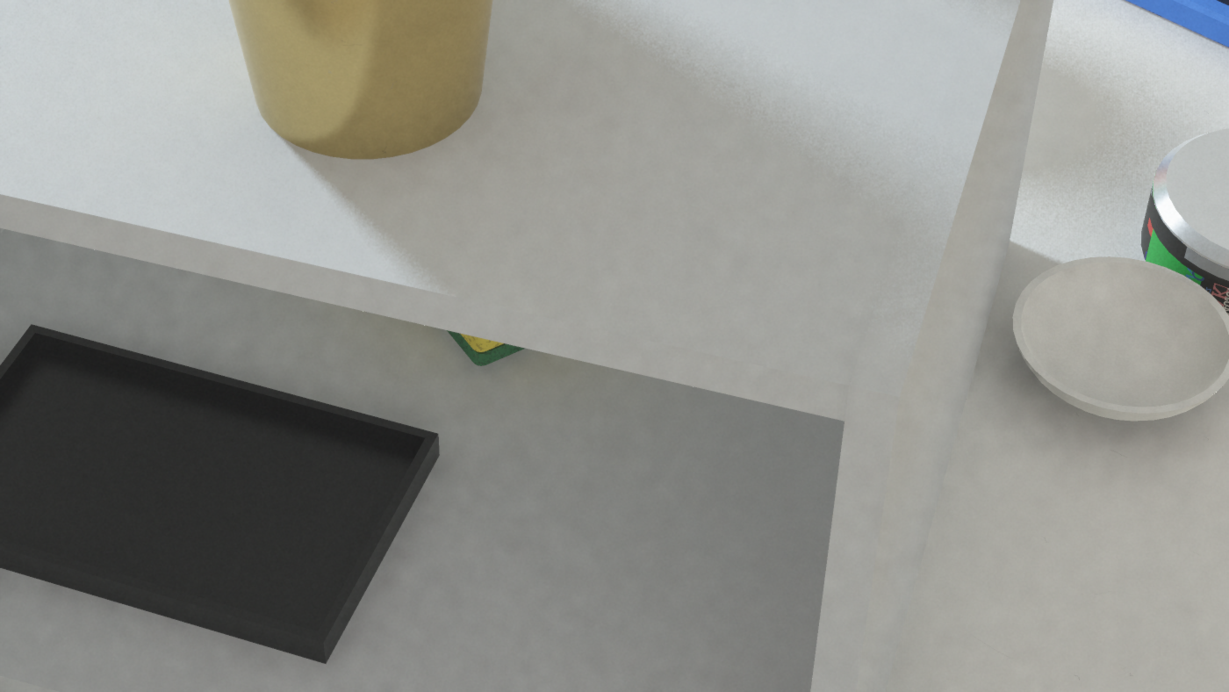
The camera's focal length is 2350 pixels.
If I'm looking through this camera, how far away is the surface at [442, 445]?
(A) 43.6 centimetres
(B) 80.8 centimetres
(B)
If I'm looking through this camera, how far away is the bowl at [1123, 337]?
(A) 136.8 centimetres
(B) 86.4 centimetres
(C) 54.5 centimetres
(B)
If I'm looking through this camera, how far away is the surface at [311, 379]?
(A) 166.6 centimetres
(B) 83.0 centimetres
(B)
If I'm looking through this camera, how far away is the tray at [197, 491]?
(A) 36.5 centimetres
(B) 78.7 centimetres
(B)
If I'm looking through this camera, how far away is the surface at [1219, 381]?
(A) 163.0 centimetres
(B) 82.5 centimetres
(B)
